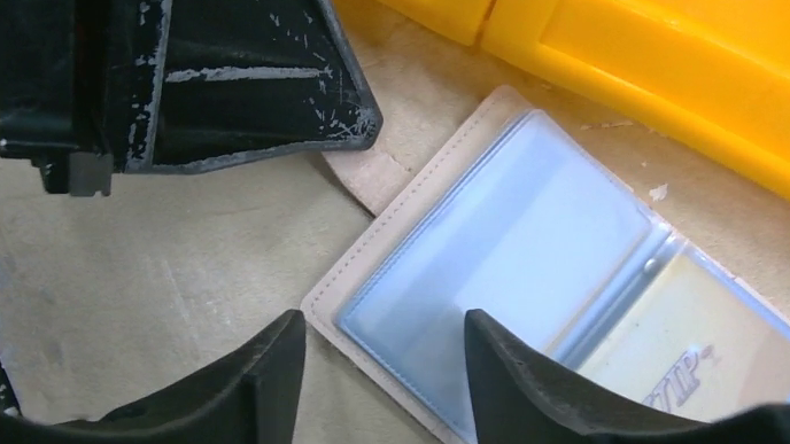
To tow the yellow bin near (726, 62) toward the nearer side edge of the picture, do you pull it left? no
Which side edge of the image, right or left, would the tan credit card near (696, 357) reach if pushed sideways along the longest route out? left
